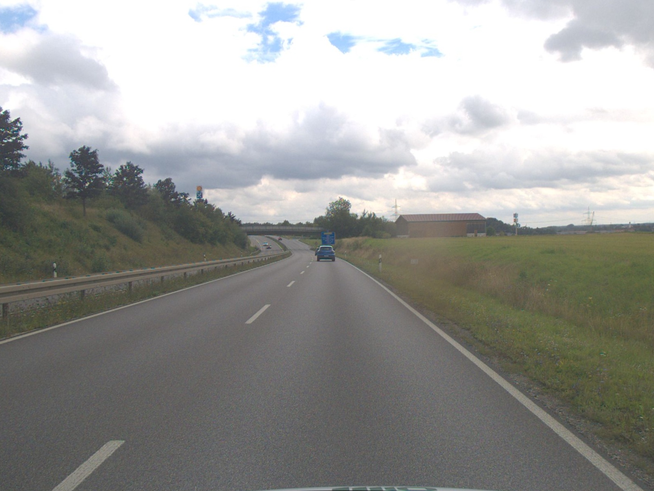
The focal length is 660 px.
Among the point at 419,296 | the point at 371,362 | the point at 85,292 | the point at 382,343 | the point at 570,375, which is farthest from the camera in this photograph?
the point at 419,296

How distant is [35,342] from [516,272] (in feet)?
60.1

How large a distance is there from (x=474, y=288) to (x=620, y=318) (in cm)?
1291

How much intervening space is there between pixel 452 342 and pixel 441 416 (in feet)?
15.1

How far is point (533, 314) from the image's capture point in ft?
52.6

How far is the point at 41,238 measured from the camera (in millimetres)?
51978

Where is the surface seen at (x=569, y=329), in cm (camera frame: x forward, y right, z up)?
(1348, 501, -166)

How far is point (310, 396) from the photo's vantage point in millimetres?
6706

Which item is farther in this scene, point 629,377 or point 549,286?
point 549,286

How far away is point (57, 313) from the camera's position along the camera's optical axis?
14901mm

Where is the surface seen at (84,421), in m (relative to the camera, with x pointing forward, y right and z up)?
(5.88, -2.13, -1.47)

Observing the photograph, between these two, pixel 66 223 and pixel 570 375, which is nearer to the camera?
pixel 570 375

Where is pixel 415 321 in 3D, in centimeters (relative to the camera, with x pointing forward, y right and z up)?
(1325, 179, -146)

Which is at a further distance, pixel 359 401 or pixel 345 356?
pixel 345 356

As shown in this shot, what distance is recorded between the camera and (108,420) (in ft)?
19.3

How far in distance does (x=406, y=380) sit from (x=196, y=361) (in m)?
2.96

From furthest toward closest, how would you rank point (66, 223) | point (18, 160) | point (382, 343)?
point (66, 223), point (18, 160), point (382, 343)

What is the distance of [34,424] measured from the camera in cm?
588

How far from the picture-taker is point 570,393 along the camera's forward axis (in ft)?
22.0

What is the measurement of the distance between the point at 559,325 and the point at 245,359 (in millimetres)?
8447

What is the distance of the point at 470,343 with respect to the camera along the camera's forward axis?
34.6ft

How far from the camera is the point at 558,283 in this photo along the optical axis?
19.9m

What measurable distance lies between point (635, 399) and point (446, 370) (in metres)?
2.32
